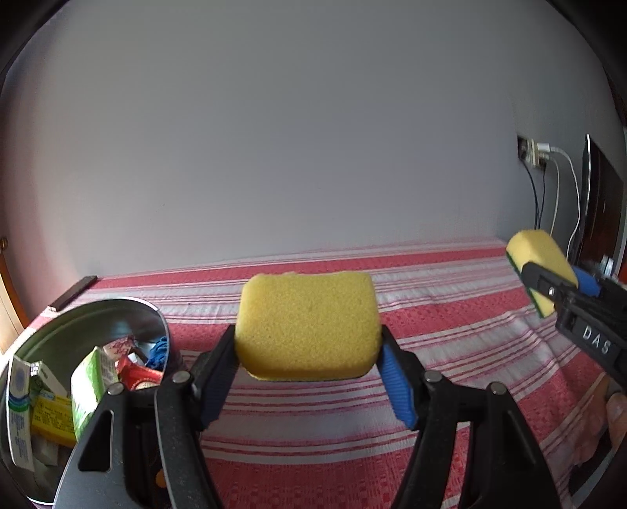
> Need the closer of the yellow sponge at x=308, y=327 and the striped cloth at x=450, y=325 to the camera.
The yellow sponge
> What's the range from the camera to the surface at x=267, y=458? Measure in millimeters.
126 mm
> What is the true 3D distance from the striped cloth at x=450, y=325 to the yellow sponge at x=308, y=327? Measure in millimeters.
217 mm
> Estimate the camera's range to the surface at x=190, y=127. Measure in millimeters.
349 mm
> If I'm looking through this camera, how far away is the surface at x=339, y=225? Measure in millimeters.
457 mm
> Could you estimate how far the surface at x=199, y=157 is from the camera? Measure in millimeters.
377 mm
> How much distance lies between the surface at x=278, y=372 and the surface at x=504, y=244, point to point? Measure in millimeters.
625 mm
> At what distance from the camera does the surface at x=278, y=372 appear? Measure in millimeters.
94 mm
